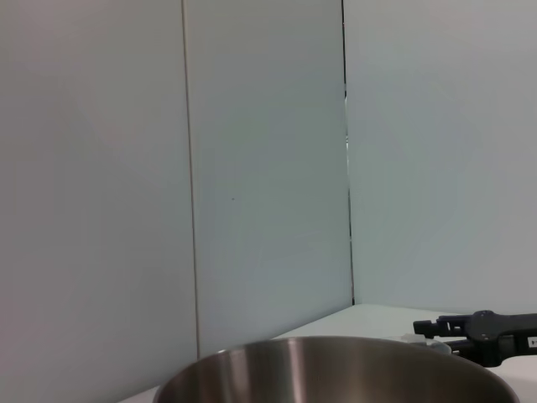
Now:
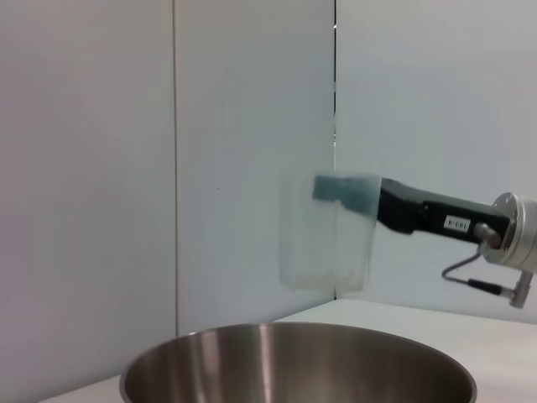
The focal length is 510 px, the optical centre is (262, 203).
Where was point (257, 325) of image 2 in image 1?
[285, 340]
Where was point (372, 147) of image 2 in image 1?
[386, 149]
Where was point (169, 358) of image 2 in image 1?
[198, 378]
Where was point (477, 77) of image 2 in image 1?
[493, 75]
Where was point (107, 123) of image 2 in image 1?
[123, 136]
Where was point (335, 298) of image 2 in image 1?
[353, 303]
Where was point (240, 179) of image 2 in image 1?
[255, 186]
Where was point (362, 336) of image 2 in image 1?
[394, 349]
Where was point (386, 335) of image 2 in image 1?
[420, 348]
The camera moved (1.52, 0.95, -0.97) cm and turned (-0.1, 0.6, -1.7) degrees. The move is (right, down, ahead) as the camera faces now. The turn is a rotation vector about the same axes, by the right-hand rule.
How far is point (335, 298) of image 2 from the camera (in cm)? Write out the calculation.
Match in image 1: (353, 303)
Lens distortion: small
Corrected for the turn = (353, 303) rotated by (0.1, -0.6, 1.7) degrees = (344, 304)
Disparity in x = 344 - 335 = 9 px, too small to triangulate
Depth by eye: about 96.2 cm
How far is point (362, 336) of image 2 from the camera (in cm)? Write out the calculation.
Match in image 1: (394, 349)
Lens distortion: small
Corrected for the turn = (394, 349) rotated by (0.1, -0.6, 1.7) degrees = (384, 351)
Disparity in x = 384 - 362 = 22 px
Pixels from centre = 384 - 262 = 122 px
Depth = (focal length * move right - pixels from centre * move ahead) / disparity = (510 * 1.52 - 122 * (-0.97)) / 22 = (775.2 - (-118.34)) / 22 = 893.54 / 22 = 40.6 cm
